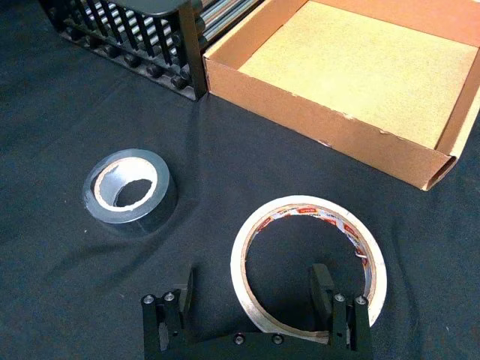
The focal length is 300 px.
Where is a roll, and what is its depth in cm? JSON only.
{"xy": [124, 168], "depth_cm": 21.3}
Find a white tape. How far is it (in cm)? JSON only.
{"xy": [317, 208], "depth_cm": 19.6}
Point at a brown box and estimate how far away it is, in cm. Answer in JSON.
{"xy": [372, 78], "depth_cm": 27.3}
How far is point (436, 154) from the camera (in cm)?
18.0
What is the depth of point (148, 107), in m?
0.268
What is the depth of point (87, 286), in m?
0.185
